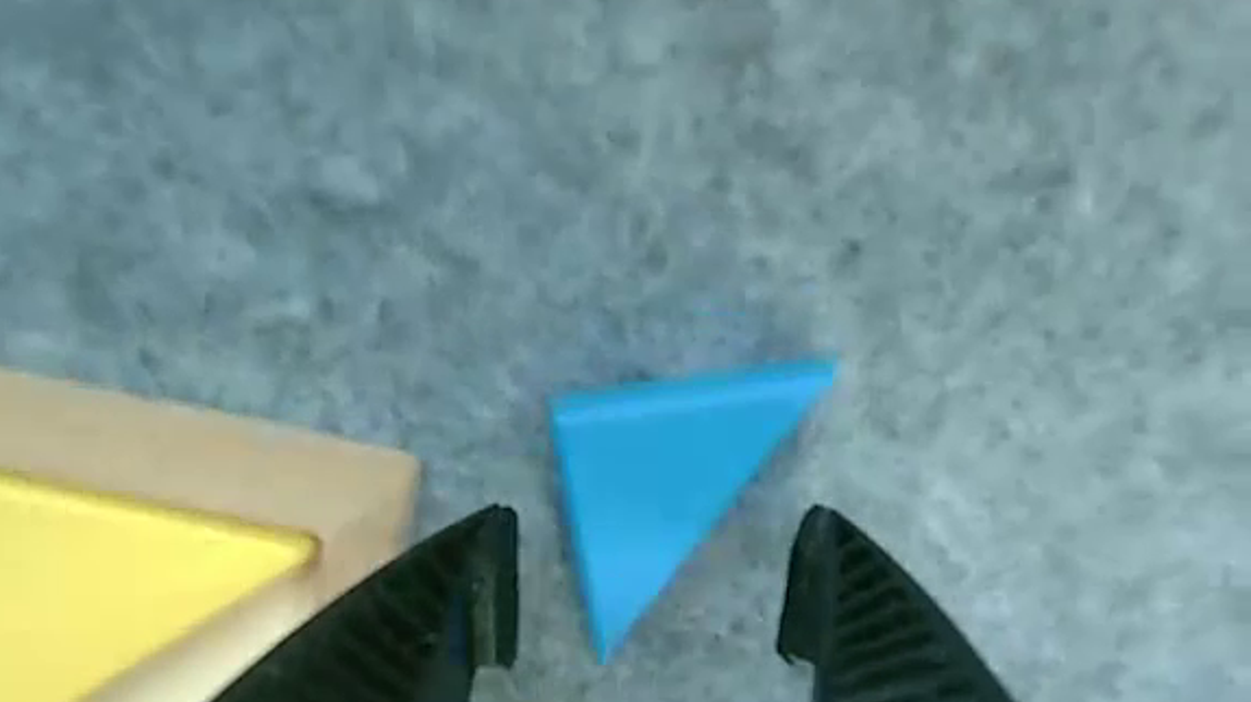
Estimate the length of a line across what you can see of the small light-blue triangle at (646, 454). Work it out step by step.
Real span ≈ 2.4 cm
Edges: (571, 393), (719, 515)
Span in the image = √((719 − 571)² + (515 − 393)²) = 192 px
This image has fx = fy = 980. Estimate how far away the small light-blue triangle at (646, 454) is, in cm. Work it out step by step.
Depth = focal length × real span / span in the image = 980 × 2.4 / 192 = 12.2 cm
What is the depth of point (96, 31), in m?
0.12
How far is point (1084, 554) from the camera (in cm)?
13.1
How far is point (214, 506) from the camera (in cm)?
12.4
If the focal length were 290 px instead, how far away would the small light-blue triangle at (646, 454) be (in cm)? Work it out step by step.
Depth = focal length × real span / span in the image = 290 × 2.4 / 192 = 3.6 cm
